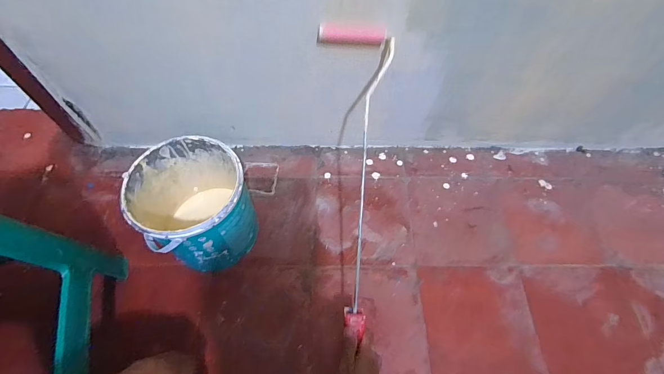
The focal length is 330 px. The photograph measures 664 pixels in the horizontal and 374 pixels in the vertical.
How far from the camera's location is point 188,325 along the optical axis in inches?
23.43

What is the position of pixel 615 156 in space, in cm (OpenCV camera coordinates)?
(70.3, -7.5, 82.2)

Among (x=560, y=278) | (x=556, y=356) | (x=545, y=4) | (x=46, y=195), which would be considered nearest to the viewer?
(x=545, y=4)

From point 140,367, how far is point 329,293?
1.064 ft

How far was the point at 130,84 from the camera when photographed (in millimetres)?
665

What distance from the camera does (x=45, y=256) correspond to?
1.527ft

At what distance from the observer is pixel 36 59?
1.918 ft

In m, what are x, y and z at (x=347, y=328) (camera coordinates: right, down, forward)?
(0.024, 0.216, 0.507)

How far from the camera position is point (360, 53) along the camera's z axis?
57.9 centimetres

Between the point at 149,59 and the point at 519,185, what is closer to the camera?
the point at 149,59

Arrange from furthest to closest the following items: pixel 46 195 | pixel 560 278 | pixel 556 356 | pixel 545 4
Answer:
pixel 46 195 → pixel 560 278 → pixel 556 356 → pixel 545 4

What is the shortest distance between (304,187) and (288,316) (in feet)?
0.888

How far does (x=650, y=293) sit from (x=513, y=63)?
20.42 inches

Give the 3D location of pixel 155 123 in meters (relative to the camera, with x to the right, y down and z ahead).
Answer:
(-0.401, -0.145, 0.751)

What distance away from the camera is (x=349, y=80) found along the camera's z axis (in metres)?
0.634

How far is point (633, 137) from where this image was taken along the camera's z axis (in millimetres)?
794

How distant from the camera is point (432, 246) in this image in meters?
0.687

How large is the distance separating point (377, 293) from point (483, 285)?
0.666 ft

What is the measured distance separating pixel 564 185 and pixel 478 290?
1.157ft

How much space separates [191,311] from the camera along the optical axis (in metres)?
0.602

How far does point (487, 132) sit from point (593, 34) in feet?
0.853

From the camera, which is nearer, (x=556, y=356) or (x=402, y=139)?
(x=556, y=356)
